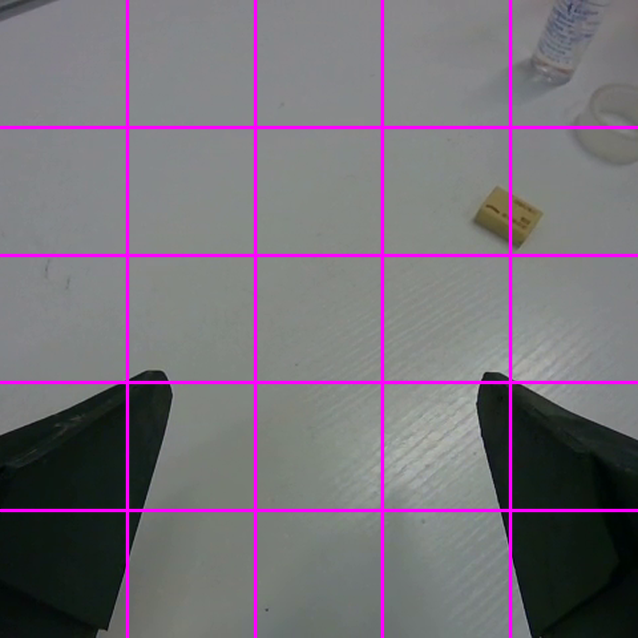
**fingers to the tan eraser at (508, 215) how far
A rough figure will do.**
About 20 cm

